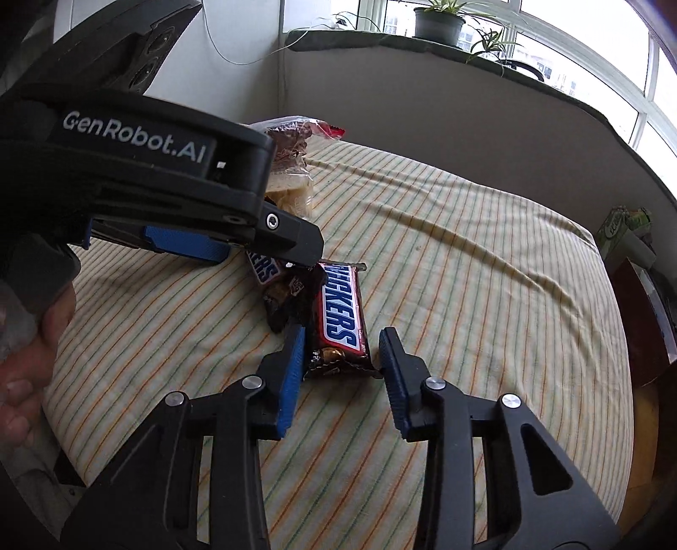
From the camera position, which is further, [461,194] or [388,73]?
[388,73]

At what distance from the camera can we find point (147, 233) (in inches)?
4.70

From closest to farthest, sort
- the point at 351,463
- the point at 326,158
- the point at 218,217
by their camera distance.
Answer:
the point at 218,217, the point at 351,463, the point at 326,158

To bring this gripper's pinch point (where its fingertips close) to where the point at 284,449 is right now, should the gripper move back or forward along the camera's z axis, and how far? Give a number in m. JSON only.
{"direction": "back", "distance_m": 0.039}

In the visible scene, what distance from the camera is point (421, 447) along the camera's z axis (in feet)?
0.307

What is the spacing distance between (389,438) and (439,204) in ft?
0.655

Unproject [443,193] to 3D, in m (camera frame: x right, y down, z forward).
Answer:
(0.105, -0.075, 0.242)

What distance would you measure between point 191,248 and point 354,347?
11.6 centimetres

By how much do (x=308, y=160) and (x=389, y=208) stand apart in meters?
0.111

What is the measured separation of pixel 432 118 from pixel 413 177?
455 mm

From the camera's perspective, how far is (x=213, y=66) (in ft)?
1.493

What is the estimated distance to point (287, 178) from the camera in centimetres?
17.1

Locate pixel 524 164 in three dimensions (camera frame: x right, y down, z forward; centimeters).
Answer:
(48.1, -26.7, 51.6)

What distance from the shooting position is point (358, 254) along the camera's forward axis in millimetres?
176

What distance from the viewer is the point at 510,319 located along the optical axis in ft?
0.479

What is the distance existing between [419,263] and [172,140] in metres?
0.162

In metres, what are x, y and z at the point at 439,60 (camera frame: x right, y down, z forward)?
(0.243, -0.505, 0.454)

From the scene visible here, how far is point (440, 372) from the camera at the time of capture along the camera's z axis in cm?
12.0

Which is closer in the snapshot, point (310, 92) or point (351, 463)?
point (351, 463)

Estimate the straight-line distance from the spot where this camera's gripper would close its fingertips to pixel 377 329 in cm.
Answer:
2.1

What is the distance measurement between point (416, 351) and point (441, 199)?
164 millimetres

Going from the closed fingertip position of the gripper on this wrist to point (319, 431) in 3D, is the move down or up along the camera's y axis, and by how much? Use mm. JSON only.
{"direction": "down", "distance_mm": 35}

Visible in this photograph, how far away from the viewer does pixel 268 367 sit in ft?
0.283

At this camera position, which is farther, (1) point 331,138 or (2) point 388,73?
(2) point 388,73

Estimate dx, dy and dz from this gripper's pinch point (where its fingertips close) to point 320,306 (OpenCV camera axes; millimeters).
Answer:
(-10, -18, -6)

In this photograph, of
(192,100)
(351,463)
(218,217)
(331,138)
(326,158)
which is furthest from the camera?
(192,100)

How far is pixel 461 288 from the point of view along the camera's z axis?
16.2cm
